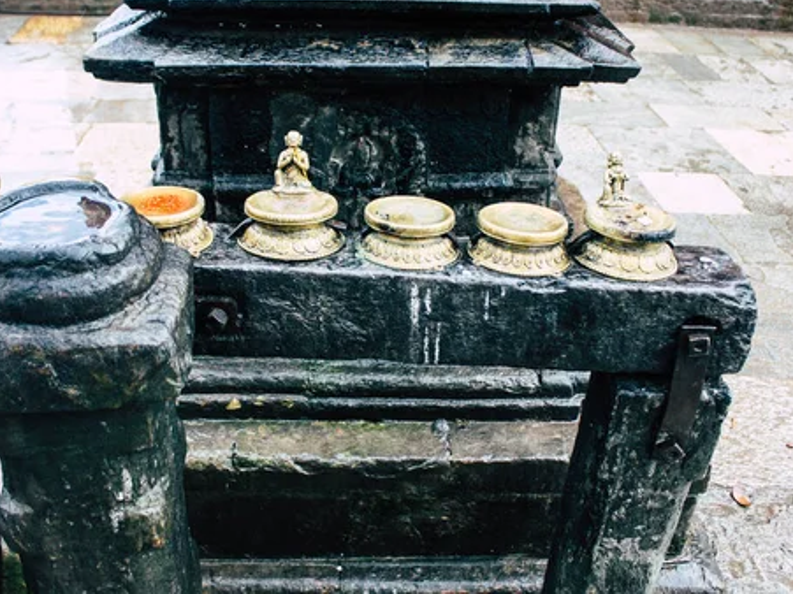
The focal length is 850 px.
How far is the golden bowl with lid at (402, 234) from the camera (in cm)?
165.0
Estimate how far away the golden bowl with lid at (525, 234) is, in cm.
163.8
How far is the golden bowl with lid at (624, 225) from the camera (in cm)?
162.2
